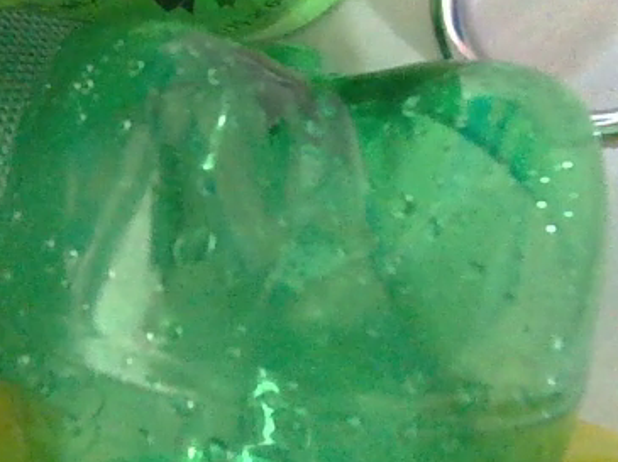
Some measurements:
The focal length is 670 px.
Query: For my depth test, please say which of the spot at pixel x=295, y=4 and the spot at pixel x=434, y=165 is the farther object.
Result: spot at pixel x=295, y=4
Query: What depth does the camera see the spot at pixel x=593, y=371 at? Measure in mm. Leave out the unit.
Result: 92
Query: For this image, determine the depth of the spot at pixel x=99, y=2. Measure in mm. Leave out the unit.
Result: 65
